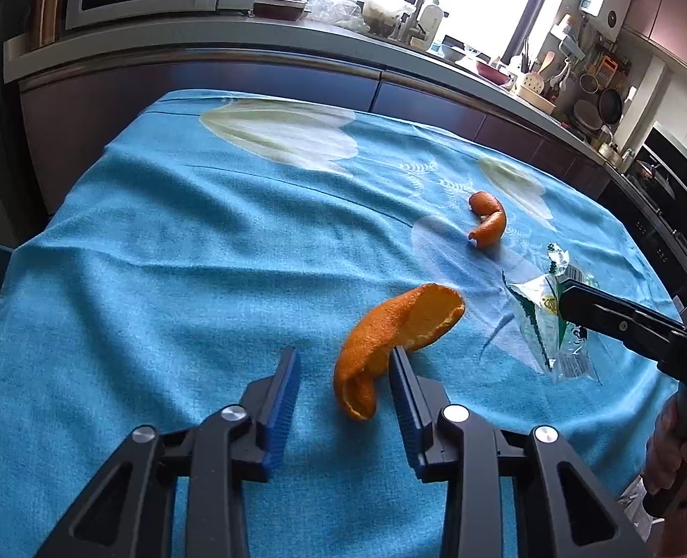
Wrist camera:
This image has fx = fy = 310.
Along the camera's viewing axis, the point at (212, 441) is 2.5 in out.
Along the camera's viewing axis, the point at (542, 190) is 14.6 in out.
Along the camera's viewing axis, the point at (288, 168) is 8.6 in out.
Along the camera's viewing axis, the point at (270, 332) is 5.2 in out.
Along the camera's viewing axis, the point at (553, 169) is 37.9 in out.
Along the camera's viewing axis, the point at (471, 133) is 27.6 in out.
